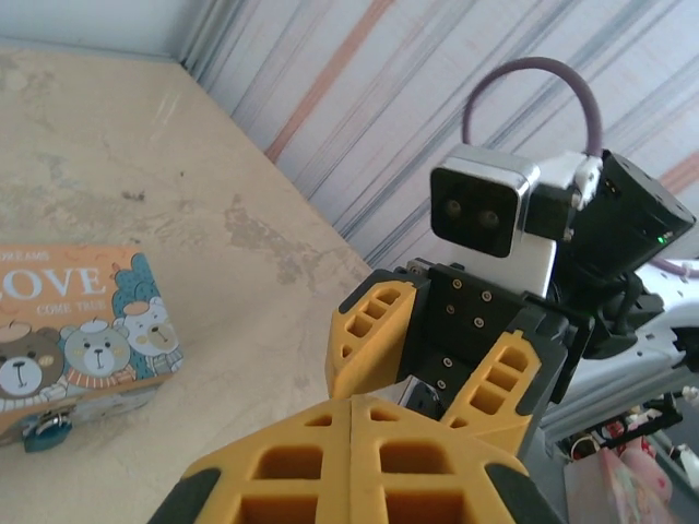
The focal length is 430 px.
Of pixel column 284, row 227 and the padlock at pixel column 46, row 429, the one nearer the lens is the padlock at pixel column 46, row 429.
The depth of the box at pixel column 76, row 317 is 32 centimeters.
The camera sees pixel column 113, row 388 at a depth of 30 centimeters.
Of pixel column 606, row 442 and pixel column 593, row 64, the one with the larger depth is pixel column 606, row 442.
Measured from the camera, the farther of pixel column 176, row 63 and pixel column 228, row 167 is pixel column 176, row 63.
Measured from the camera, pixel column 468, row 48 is 68 centimeters away.
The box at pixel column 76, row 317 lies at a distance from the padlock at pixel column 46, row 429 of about 8 centimeters.
